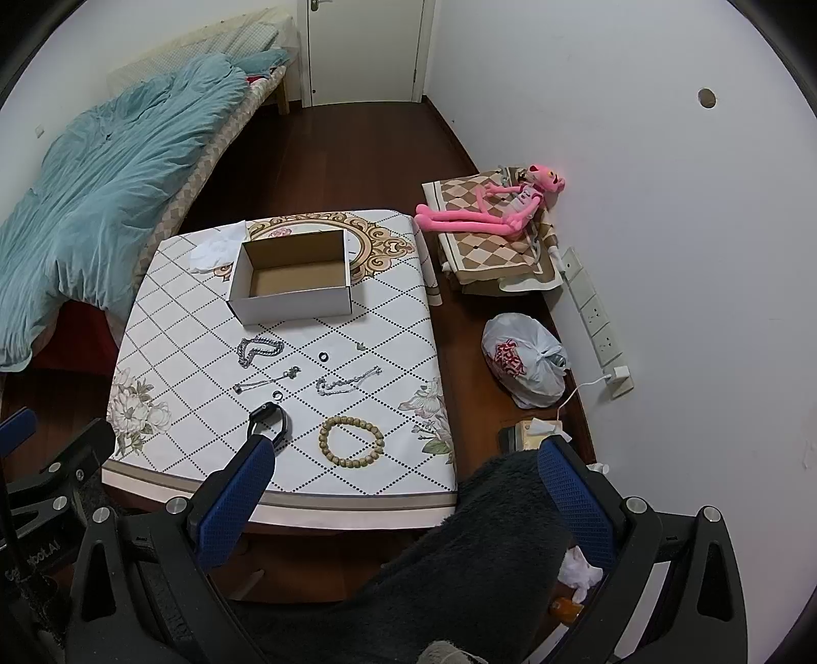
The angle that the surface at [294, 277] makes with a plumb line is 89°.
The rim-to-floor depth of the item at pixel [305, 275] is 6.7 cm.
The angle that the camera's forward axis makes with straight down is 30°.
